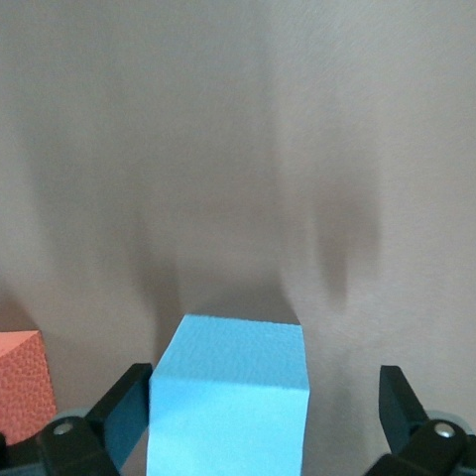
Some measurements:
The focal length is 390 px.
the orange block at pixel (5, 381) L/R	left
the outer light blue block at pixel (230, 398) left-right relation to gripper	left
